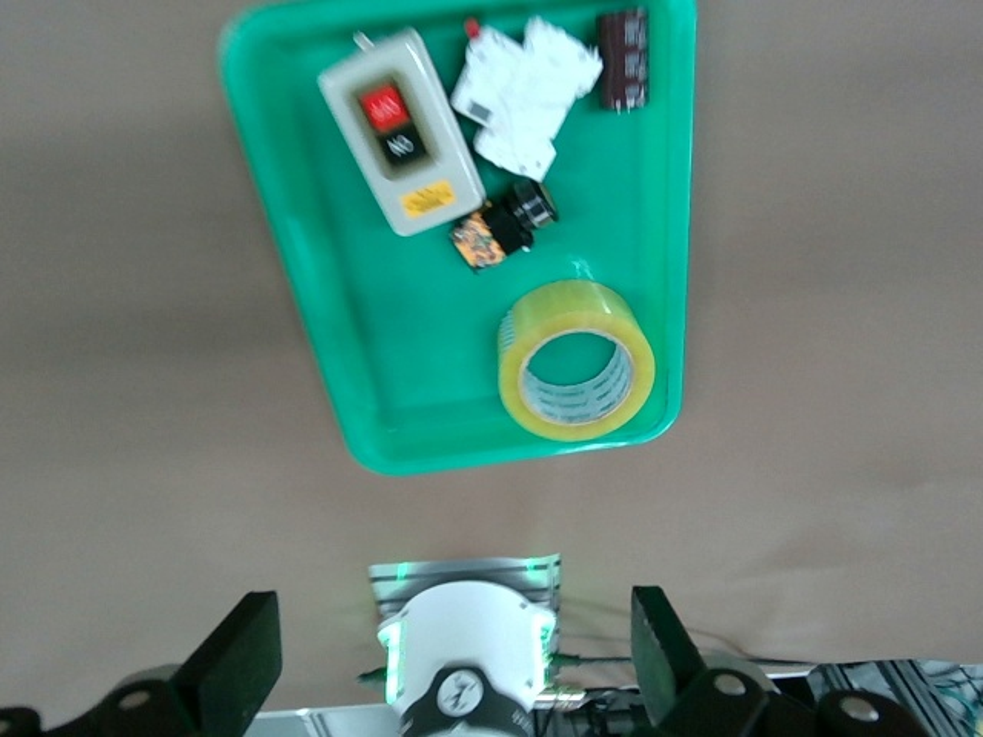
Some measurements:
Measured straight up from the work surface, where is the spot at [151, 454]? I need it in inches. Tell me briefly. Its height is 0 inches.
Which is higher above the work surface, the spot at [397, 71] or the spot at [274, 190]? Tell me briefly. The spot at [397, 71] is higher.
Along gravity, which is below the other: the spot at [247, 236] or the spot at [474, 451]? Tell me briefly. It's the spot at [247, 236].
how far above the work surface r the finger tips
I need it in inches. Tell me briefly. The drop is 11 inches.
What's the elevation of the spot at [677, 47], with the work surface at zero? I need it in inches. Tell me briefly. Its height is 1 inch.
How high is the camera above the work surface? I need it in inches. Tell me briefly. The camera is at 16 inches.
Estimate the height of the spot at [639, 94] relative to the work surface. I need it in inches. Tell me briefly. Its height is 1 inch.
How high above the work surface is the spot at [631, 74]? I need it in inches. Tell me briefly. Its height is 1 inch.
